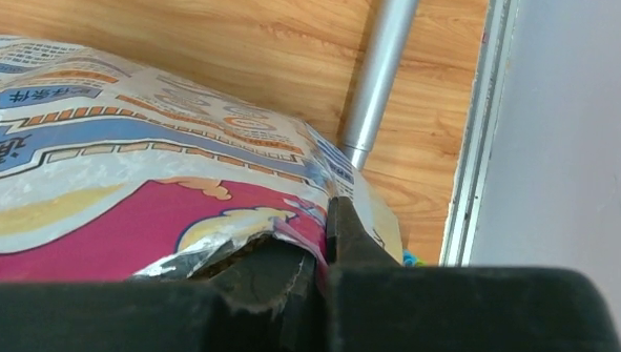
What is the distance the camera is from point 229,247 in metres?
0.106

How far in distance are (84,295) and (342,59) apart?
405 millimetres

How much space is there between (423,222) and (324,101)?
0.165 m

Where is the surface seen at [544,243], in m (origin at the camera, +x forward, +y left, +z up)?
(0.428, -0.230, -0.066)

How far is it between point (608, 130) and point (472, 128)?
13.9 cm

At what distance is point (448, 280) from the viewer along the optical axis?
3.3 centimetres

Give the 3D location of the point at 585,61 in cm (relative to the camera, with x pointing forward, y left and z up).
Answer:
(39.6, -25.9, 10.7)

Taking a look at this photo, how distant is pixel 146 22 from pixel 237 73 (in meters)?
0.084

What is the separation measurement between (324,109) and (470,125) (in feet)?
0.557

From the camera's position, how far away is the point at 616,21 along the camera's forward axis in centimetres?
36.6

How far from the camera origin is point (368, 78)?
0.389 metres

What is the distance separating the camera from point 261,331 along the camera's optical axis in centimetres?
5.1

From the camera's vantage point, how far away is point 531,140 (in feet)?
1.504

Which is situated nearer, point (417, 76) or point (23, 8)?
point (23, 8)

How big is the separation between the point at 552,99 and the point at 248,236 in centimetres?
42.7

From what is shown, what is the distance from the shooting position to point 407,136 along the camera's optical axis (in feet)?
1.469

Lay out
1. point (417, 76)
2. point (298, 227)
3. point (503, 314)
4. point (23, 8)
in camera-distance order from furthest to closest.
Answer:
point (417, 76), point (23, 8), point (298, 227), point (503, 314)

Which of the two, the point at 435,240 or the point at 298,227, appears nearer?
the point at 298,227

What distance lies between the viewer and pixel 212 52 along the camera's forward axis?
394 mm

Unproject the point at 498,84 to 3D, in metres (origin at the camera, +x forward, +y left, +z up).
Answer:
(0.489, -0.213, 0.103)

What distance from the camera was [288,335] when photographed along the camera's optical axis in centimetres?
6.5

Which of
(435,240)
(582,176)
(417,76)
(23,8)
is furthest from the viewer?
(435,240)

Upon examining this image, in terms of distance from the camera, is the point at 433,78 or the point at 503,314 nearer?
the point at 503,314
